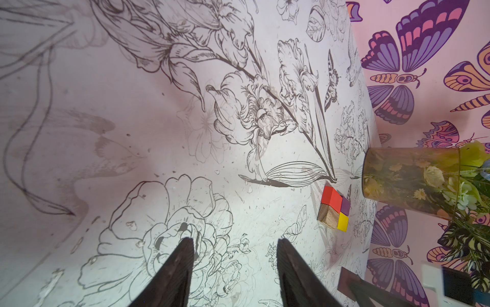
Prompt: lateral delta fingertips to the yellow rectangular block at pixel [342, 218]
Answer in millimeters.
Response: That's 216 mm right.

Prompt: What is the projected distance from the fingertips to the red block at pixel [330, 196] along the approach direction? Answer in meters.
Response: Close to 0.172 m.

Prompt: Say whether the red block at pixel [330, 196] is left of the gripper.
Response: no

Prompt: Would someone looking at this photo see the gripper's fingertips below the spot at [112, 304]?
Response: No.

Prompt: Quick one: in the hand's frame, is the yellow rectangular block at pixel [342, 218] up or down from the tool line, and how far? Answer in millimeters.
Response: The gripper should go 184 mm down.

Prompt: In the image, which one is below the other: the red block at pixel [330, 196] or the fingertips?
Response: In the image, the fingertips are below the red block at pixel [330, 196].

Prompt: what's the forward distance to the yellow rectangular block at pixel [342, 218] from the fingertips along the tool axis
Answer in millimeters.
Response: 191 mm in the pointing direction.

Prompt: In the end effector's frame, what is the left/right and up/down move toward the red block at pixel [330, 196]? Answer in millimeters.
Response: Go 165 mm right and 115 mm down.

